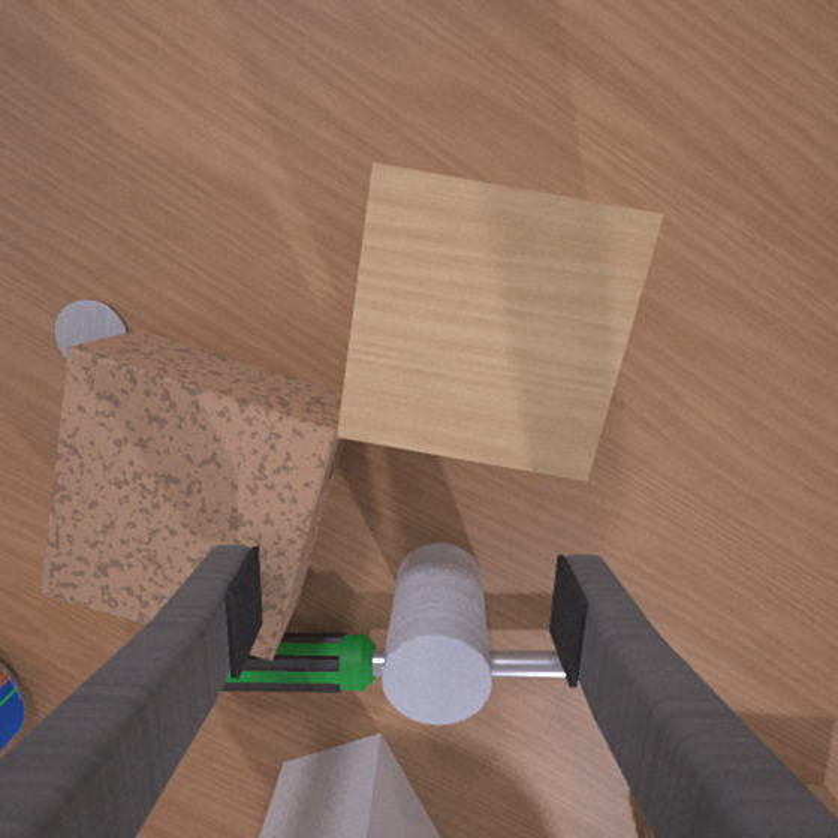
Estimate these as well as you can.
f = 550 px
**Question:** According to the camera on the gripper, do we move up or down to point at the box at (184,476)?
**Answer:** up

**Question:** Determine whether the screwdriver is within 3 cm of the end-effector fingertips.
**Answer:** nope

**Question:** Does the robot need to move its hand up or down, as its camera sees things, to point at the cylinder at (437,638)?
**Answer:** down

